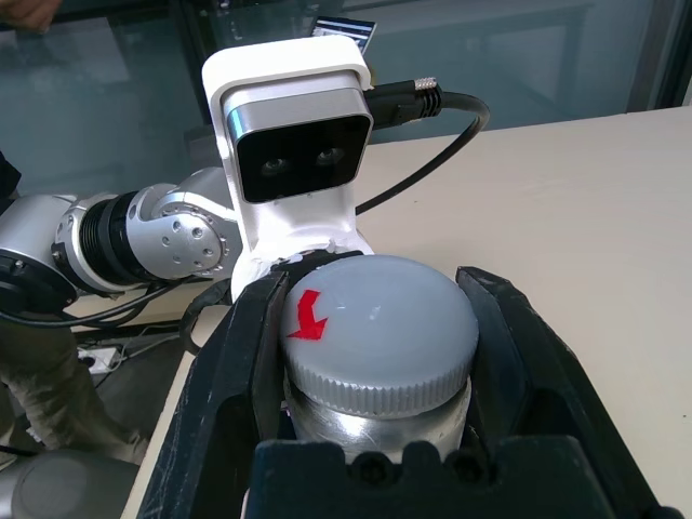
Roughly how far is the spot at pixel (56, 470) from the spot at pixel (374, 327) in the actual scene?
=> 485 mm
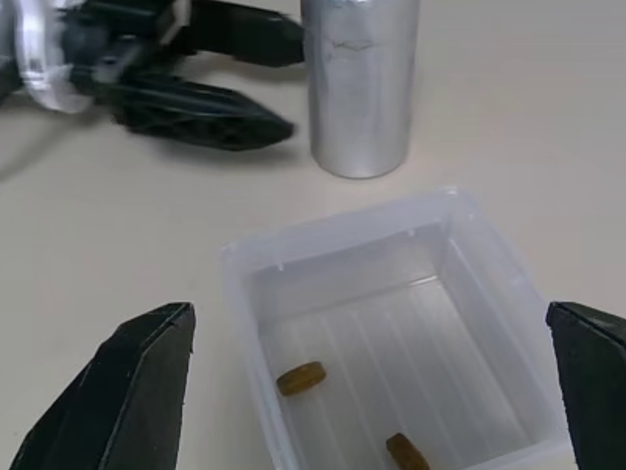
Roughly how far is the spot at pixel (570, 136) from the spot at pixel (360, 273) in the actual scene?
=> 159 mm
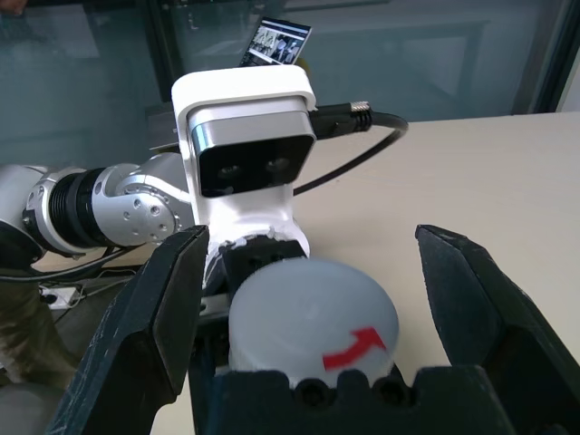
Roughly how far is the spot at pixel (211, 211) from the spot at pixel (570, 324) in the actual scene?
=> 312 mm
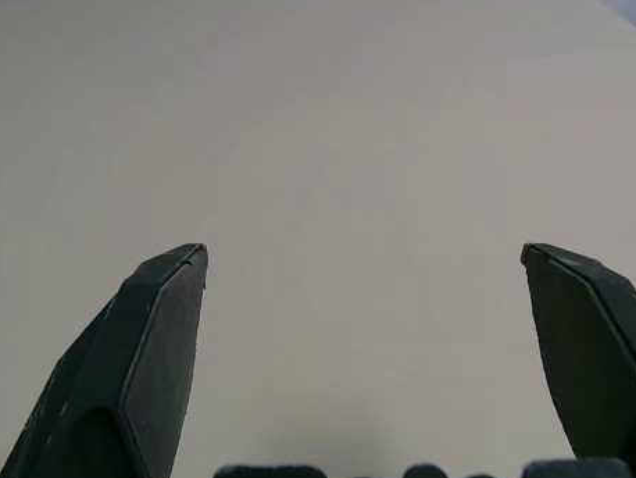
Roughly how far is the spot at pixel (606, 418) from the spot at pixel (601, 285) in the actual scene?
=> 23 mm
